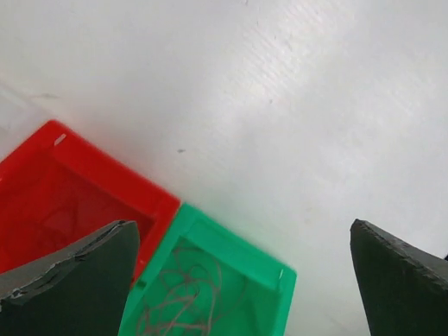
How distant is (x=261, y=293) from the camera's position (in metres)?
0.34

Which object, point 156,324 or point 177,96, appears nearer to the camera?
point 177,96

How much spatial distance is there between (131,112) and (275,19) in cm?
14.7

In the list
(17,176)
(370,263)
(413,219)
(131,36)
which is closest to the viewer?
(370,263)

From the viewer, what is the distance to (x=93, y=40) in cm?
31.4

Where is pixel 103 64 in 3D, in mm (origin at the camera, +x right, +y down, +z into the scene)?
(-101, -86, 318)

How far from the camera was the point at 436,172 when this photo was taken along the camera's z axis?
344mm

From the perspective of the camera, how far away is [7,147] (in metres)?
0.27

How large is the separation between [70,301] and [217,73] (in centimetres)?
25.8

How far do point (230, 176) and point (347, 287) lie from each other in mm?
169

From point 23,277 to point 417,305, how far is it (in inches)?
3.71

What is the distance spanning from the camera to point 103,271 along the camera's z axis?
0.372ft

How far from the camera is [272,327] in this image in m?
0.29

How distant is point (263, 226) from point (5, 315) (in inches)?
11.71

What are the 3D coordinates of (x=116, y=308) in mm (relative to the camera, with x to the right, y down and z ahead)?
(-37, 48, 125)

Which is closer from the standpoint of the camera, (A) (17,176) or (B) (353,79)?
(A) (17,176)

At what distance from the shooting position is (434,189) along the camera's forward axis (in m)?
0.35

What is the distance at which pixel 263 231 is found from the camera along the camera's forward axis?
355mm

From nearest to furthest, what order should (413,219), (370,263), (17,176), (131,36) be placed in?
1. (370,263)
2. (17,176)
3. (131,36)
4. (413,219)

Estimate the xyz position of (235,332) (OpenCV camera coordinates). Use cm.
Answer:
(1.0, 15.5, 33.8)

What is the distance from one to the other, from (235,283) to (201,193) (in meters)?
0.10

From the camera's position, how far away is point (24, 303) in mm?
75

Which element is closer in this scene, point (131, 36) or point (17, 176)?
point (17, 176)
